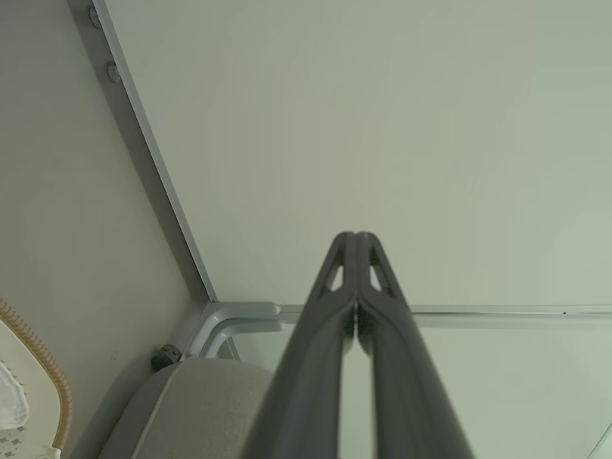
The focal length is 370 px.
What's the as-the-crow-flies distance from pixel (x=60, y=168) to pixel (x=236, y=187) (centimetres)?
28.6 centimetres.
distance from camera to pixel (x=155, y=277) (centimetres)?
85.4 centimetres.
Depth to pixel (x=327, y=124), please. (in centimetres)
64.6 centimetres.
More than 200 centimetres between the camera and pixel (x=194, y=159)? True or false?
False.
